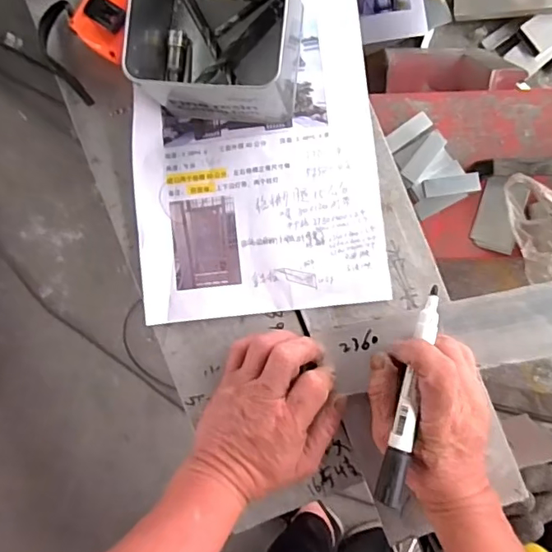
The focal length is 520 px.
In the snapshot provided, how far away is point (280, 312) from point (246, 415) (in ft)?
0.293

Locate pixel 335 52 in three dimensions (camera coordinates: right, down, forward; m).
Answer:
(0.051, -0.193, 0.429)

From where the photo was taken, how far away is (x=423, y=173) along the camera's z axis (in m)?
0.708

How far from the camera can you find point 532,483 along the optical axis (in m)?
0.454

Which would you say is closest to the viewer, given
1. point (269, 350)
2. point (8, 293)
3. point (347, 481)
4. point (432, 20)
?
point (269, 350)

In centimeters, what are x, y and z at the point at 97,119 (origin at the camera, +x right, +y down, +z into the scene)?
(-15.8, -14.0, 45.7)

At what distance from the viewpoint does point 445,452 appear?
0.366 meters

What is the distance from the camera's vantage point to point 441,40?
3.485 feet

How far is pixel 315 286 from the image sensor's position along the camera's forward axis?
441mm

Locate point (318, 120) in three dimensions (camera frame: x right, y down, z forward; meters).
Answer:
(0.037, -0.134, 0.434)

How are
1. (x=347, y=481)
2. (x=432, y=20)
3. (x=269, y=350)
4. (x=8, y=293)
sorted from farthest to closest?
1. (x=8, y=293)
2. (x=432, y=20)
3. (x=347, y=481)
4. (x=269, y=350)

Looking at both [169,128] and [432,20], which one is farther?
[432,20]

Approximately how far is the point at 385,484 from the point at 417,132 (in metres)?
0.518

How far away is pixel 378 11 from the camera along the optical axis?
1045 mm

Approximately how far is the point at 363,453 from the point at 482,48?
0.955 metres

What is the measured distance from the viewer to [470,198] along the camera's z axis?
0.725m

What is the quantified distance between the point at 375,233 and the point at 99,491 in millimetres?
997

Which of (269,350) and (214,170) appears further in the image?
(214,170)

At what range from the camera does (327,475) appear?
44.9cm

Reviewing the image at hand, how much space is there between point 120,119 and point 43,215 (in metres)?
0.817

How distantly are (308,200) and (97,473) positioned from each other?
0.969 meters

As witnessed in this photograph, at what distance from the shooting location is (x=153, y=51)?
436mm

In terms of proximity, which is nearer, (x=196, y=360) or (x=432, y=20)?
(x=196, y=360)
